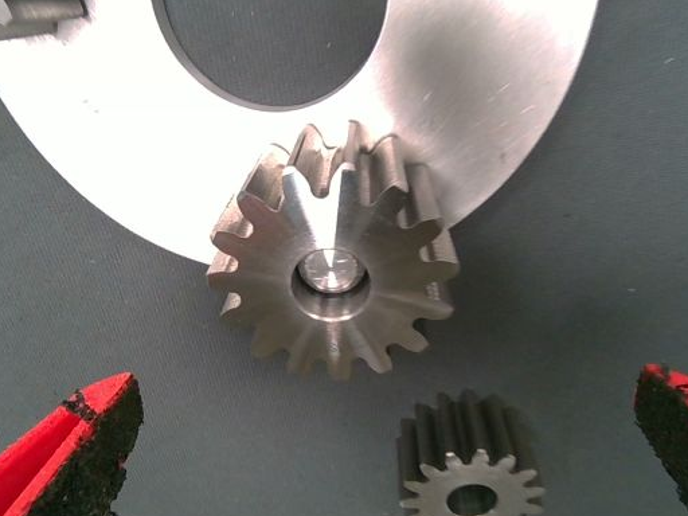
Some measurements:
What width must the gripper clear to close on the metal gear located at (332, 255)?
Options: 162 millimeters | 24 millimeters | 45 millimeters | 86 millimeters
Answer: 45 millimeters
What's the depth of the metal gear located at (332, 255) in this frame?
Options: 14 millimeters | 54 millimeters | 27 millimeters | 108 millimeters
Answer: 108 millimeters
